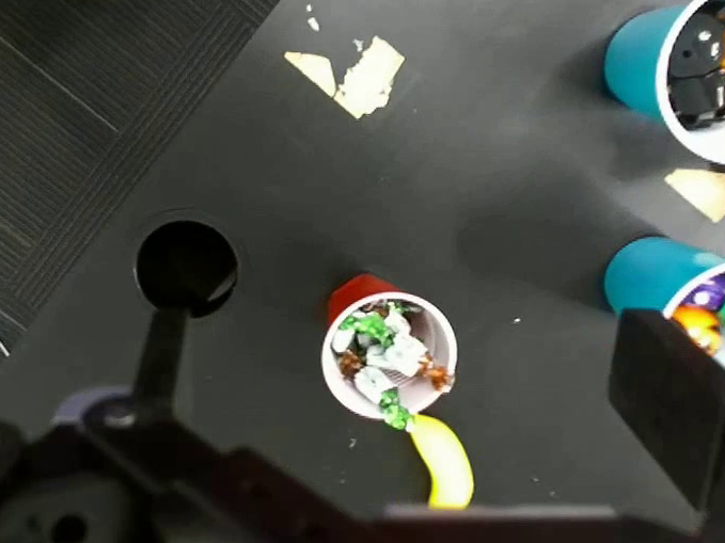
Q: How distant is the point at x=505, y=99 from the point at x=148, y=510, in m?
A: About 0.479 m apart.
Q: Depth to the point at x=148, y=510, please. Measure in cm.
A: It's 9.9 cm away.
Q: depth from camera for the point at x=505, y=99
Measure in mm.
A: Roughly 539 mm from the viewpoint.
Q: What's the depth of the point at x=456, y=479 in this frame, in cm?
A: The camera is 59.0 cm from the point at x=456, y=479.
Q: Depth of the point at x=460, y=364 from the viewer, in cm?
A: Maybe 60.0 cm.
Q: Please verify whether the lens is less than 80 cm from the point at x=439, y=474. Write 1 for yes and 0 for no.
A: 1
